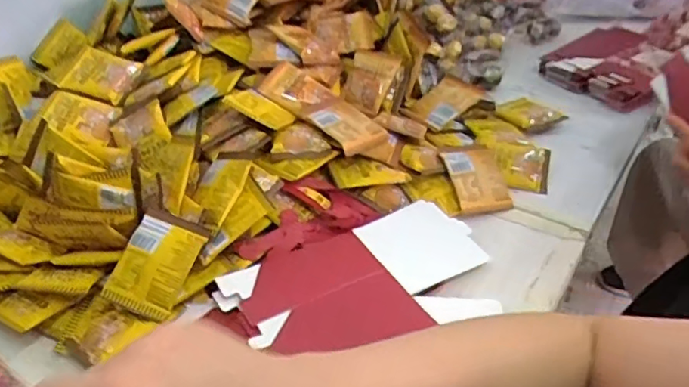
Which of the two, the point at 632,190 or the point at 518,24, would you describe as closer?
the point at 518,24

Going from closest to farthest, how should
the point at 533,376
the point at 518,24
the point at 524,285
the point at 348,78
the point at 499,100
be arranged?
the point at 533,376, the point at 524,285, the point at 348,78, the point at 499,100, the point at 518,24

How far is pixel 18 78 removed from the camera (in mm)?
726

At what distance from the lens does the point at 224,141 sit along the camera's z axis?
2.088 feet

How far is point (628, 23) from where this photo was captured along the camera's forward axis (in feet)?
3.386

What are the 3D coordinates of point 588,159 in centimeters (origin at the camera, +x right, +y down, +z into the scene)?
(31.3, -4.3, 71.7)

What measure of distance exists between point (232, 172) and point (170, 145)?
0.316 feet

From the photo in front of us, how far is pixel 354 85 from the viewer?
739mm

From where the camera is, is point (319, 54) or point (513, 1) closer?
point (319, 54)

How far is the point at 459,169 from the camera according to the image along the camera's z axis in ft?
2.160

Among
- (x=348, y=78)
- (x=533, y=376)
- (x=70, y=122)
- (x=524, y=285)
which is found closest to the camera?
(x=533, y=376)

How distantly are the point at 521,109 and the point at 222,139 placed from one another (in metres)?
0.438

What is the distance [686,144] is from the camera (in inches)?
22.84

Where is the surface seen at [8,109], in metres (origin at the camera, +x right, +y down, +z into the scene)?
(-0.420, -0.104, 0.701)

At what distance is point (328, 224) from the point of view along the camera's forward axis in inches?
23.96

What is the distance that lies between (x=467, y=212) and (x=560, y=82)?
369 mm

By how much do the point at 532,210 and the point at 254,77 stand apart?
0.384m

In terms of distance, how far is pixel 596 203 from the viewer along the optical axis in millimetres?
650

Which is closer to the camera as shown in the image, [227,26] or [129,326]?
[129,326]

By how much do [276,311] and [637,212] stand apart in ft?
3.350

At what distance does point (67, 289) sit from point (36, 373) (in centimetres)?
7.7

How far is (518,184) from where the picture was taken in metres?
0.677

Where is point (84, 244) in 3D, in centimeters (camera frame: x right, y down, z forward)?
(-25.8, 5.1, 55.9)
